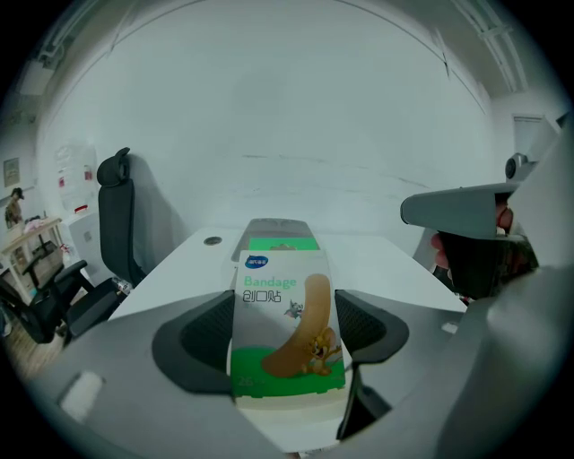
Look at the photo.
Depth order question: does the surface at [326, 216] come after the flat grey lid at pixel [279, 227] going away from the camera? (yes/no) yes
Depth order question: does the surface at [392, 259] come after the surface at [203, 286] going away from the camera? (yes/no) yes
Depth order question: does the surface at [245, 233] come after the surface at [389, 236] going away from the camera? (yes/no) no
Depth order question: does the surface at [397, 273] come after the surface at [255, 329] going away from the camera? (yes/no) yes
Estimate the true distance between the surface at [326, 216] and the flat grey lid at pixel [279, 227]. 0.282 m
